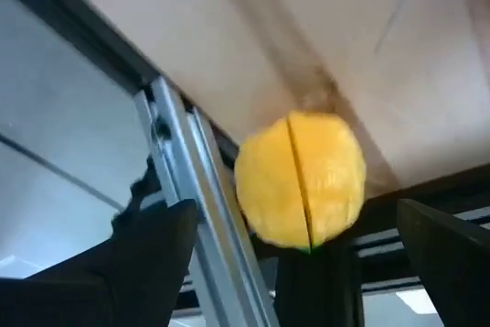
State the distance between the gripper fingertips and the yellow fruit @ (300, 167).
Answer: I estimate 0.7 in.
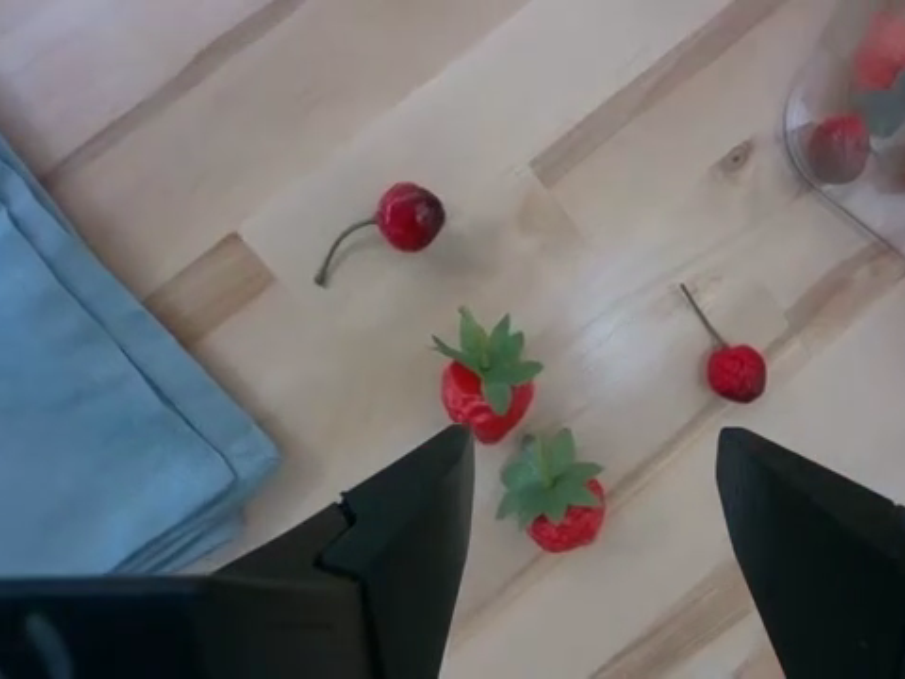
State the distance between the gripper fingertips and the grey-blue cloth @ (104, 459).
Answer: I estimate 7.0 in.
